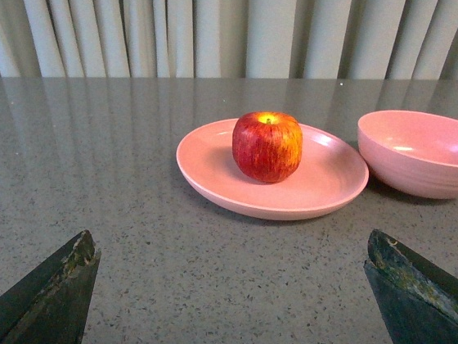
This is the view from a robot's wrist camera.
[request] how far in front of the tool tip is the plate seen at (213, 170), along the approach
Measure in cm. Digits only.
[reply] 22.5
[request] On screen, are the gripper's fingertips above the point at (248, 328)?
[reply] yes
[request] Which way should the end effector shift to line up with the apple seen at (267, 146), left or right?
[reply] right
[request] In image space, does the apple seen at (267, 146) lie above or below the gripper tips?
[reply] above
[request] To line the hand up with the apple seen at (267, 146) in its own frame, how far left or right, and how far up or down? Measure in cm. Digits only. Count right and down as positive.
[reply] [5.6, 6.3]
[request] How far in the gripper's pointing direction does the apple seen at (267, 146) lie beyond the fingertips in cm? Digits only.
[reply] 18.7
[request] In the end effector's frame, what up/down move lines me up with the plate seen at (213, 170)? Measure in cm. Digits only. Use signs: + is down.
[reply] 11.1
